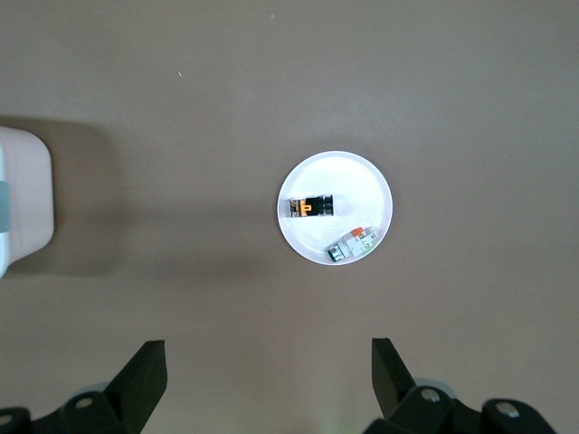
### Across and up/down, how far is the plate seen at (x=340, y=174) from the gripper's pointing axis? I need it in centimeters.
9.4 to the right and 8.4 up

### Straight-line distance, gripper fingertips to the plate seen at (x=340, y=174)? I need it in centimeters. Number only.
43.1

